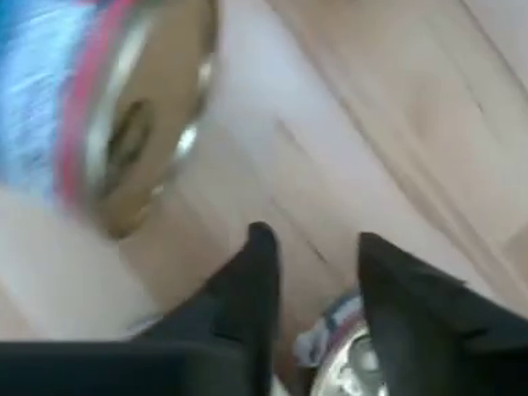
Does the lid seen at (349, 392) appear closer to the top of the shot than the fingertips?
No
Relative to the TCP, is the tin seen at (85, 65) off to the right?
No
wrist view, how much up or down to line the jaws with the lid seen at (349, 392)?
8.8 centimeters down
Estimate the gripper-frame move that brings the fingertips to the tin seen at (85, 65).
5.6 centimeters left, 4.3 centimeters up and 1.0 centimeters forward
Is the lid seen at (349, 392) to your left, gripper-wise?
No
